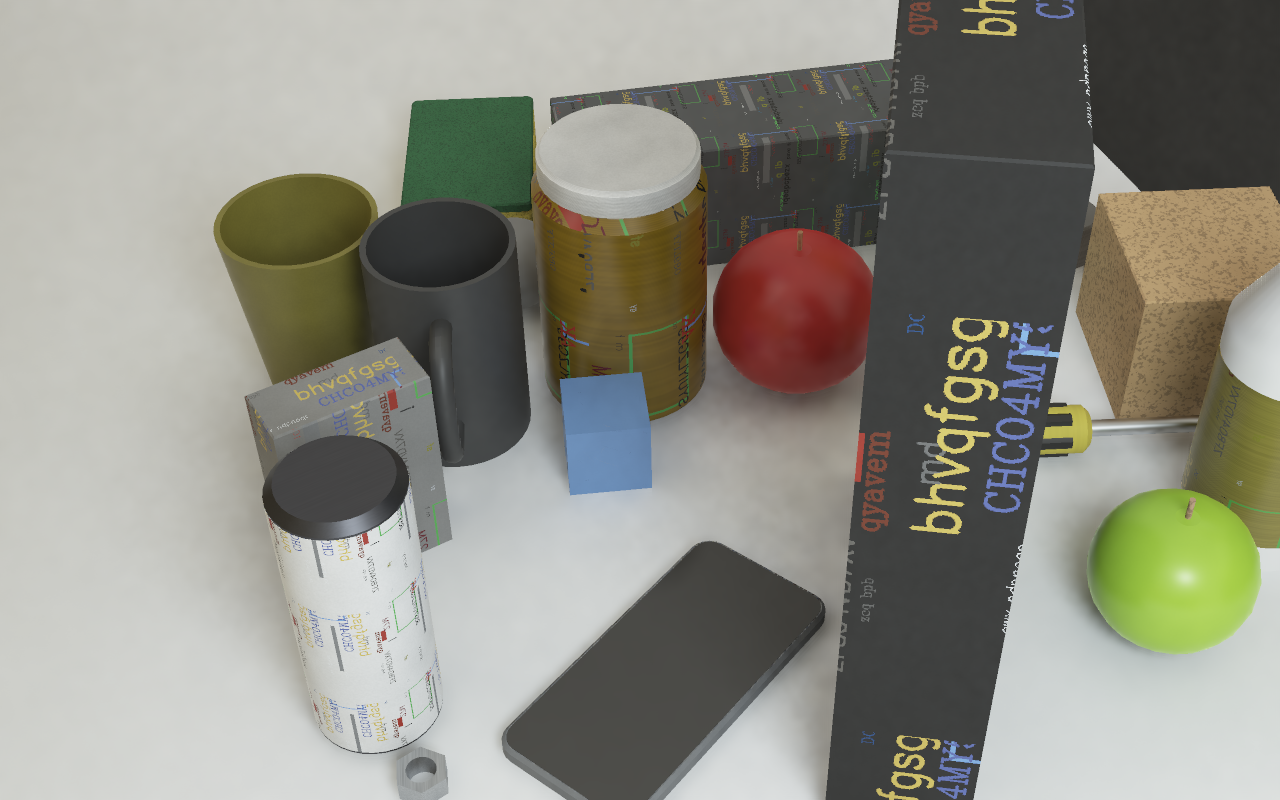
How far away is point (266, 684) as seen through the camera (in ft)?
2.32

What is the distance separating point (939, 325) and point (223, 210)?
0.43 meters

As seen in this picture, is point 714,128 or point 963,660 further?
point 714,128

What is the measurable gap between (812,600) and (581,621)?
0.10 metres

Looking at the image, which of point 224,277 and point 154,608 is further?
point 224,277

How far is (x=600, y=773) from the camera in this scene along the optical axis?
661 millimetres

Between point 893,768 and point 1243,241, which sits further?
point 1243,241

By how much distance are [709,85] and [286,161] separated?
0.27 m

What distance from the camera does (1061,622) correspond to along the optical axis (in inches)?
28.49

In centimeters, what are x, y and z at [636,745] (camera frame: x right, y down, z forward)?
(-0.1, 13.8, 67.0)

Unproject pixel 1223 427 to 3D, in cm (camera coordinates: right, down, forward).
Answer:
(24.6, 1.2, 70.9)

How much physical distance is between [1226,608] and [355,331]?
41.2cm

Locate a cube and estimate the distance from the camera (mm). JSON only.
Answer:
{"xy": [606, 433], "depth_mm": 763}

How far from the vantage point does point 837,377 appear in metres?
0.81

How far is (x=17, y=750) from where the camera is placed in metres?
0.69

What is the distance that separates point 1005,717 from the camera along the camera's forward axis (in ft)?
2.25

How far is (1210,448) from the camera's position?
72.2 centimetres

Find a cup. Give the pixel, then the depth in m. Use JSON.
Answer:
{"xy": [301, 297], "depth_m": 0.776}

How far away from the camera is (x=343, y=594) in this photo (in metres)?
0.61
